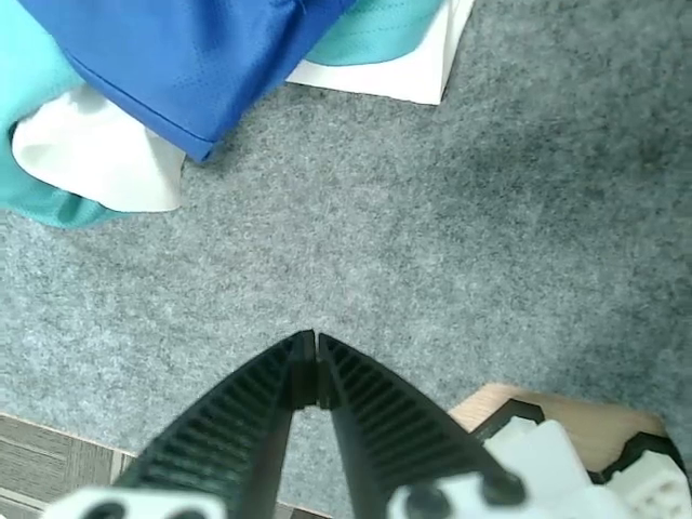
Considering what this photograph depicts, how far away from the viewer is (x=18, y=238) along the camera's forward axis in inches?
9.55

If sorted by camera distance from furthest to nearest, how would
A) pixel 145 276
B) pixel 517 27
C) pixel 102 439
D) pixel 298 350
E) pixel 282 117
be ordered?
1. pixel 102 439
2. pixel 145 276
3. pixel 282 117
4. pixel 517 27
5. pixel 298 350

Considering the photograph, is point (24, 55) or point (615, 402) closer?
point (24, 55)

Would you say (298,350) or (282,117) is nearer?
(298,350)

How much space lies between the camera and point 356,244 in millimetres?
212

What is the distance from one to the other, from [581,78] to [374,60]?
0.079 metres

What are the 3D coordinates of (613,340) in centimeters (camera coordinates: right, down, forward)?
(11.0, 3.2, 20.0)

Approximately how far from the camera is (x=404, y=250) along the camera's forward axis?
20.9 centimetres

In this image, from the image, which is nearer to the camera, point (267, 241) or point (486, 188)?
point (486, 188)

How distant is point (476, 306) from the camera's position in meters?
0.207

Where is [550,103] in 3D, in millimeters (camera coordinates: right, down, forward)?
(80, -60, 188)

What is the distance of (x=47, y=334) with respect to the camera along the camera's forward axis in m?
0.250

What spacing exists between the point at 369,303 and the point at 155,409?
12.5cm

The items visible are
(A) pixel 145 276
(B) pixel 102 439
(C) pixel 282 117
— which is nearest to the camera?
(C) pixel 282 117

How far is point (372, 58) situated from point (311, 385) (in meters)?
0.118

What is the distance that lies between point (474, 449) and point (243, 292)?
0.158m

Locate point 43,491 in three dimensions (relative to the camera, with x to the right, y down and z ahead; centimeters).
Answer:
(-69.0, 53.1, 112.0)

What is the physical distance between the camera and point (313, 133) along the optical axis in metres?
0.206

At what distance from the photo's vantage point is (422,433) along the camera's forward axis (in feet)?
0.303

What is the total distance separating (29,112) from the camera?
0.146 m

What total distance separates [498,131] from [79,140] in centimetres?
15.0

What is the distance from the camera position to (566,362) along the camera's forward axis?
0.204 m
